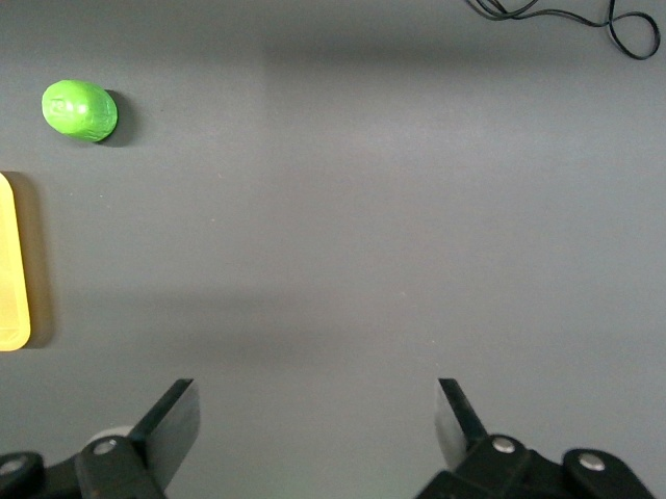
Does the spot at 91,483 appear closer to the camera than the spot at 458,350 in this picture? Reply YES or NO.
YES
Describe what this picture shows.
A plain grey surface seen from above, with a shiny green rounded object and part of a yellow item on the left, a black cable at the top right, and two dark gripper fingers at the bottom.
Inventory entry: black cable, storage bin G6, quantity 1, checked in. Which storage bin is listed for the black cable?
Bin G6
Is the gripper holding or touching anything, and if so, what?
No, the gripper is open and holding nothing.
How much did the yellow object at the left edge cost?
Can't tell from the photo.
